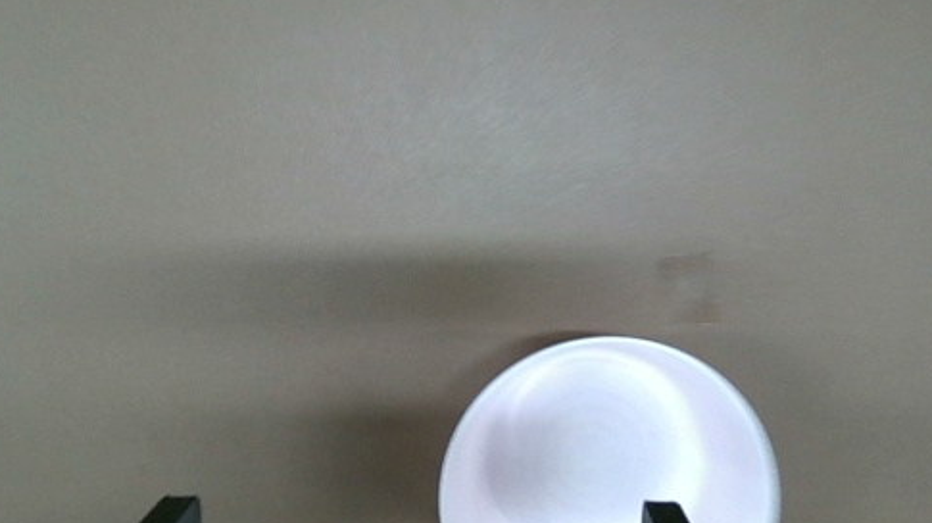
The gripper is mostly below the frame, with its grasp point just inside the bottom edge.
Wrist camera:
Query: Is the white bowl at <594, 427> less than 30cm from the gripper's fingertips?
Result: yes
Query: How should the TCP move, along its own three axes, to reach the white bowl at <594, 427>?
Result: right: 6.0cm, down: 2.9cm and forward: 13.6cm
